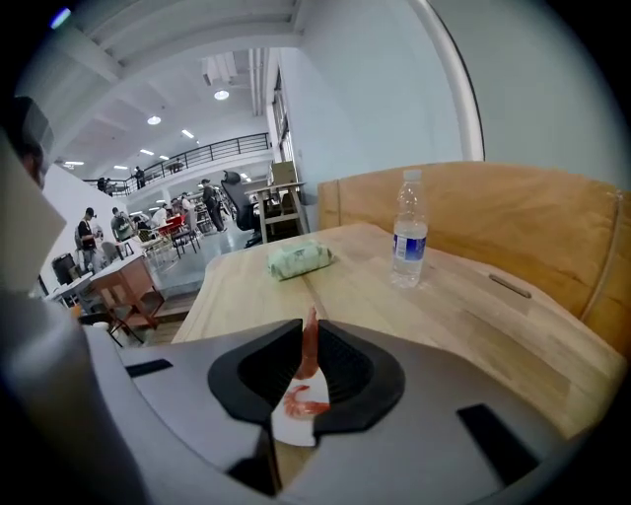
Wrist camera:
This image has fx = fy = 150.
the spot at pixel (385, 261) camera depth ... 39.2 centimeters
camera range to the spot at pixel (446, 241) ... 39.6 centimeters
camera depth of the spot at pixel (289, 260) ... 36.8 centimeters
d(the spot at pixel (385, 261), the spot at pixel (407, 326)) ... 22.1 centimeters
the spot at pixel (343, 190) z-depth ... 98.3 centimeters
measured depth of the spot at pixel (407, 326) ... 19.5 centimeters
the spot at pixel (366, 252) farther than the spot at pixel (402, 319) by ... 25.3 centimeters
